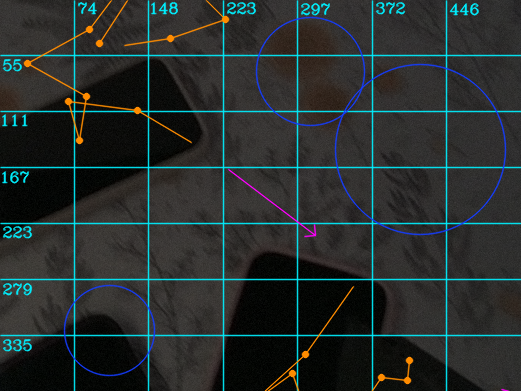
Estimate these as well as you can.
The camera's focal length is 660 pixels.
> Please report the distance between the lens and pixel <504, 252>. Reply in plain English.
It's about 14.2 in away.
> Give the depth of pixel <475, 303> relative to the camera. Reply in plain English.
It's about 13.8 in away.
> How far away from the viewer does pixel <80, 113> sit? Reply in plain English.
The camera is 14.7 in from pixel <80, 113>.
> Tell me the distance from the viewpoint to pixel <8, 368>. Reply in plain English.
12.6 in.
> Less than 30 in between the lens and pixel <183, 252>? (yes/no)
Yes
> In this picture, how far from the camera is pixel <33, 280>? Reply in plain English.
It's roughly 13.7 in from the lens.
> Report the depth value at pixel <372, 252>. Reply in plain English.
Close to 14.1 in.
